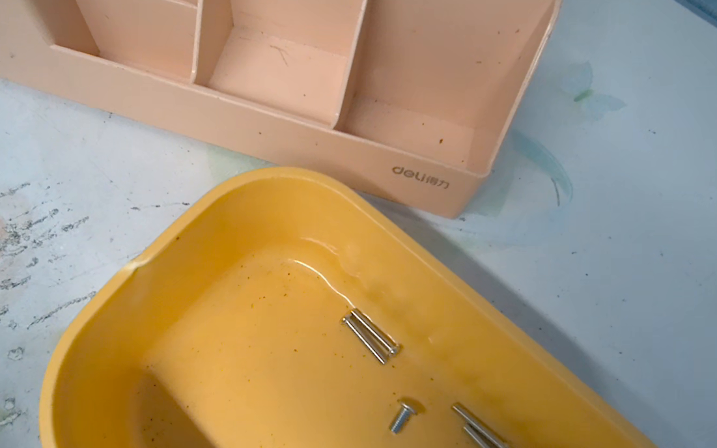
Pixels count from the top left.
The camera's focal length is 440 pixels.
Give the depth of the shallow yellow-orange plastic storage box located at [519, 359] relative to the camera. Roughly is fine. The shallow yellow-orange plastic storage box located at [519, 359] has a depth from the camera of 198mm.
How far is the spot at pixel [348, 377] from where the picture was taken? Roughly is fine. In this image, the depth of the spot at pixel [348, 377] is roughly 236mm.
The spot at pixel [370, 46] is it farther from camera than the spot at pixel [540, 115]? no
What is the depth value of the spot at pixel [556, 73]? Roughly is fine. The camera is separated from the spot at pixel [556, 73] by 362mm.
Which has the lower depth value, the spot at pixel [252, 378] or the spot at pixel [476, 58]? From the camera's viewpoint, the closer of the spot at pixel [252, 378] and the spot at pixel [476, 58] is the spot at pixel [252, 378].
From where this photo was taken, how far away is the spot at pixel [691, 189]? Roughly is fine. The distance between the lens and the spot at pixel [691, 189] is 338mm.
